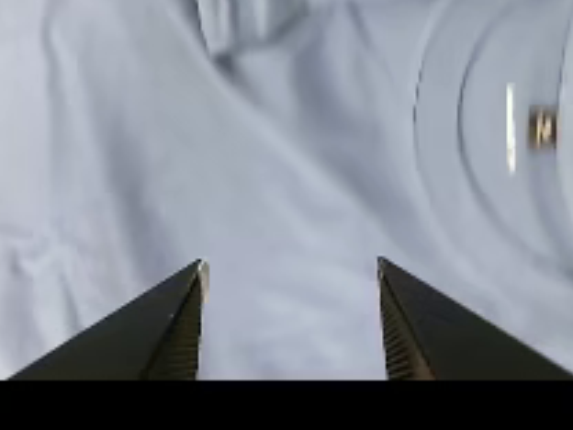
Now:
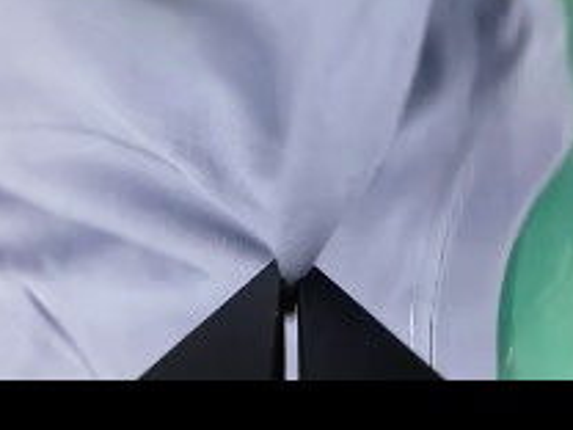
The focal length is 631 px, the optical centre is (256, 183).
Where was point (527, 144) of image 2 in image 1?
out of view
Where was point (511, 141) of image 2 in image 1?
out of view
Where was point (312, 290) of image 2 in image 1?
on the gripper
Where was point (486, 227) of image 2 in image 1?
out of view
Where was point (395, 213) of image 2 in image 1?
out of view
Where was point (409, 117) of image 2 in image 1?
out of view
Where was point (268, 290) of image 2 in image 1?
on the gripper
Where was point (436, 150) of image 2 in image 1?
out of view
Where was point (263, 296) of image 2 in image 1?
on the gripper
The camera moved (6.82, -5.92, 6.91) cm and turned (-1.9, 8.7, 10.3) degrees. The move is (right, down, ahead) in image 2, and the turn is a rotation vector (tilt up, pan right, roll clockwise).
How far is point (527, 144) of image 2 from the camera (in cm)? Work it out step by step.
Match in image 1: out of view, so can't triangulate
Depth by eye ≈ 20.7 cm
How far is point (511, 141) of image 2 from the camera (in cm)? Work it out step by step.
Match in image 1: out of view, so can't triangulate
Depth by eye ≈ 20.9 cm
